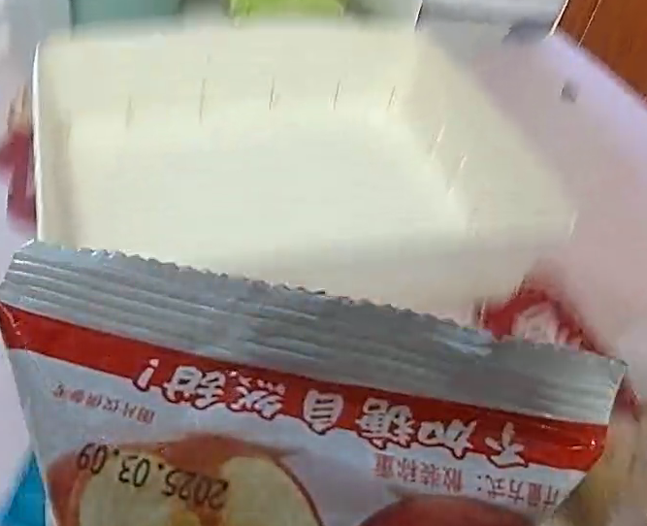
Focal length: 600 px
The camera is separated from point x=241, y=100 by 48.1 centimetres.
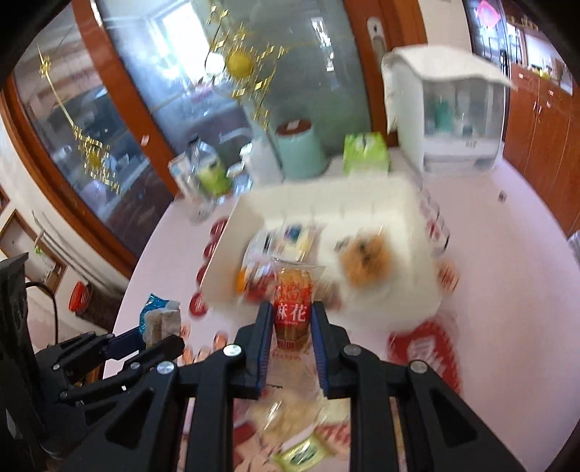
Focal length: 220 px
The camera is separated from point x=257, y=160 by 50.2 centimetres.
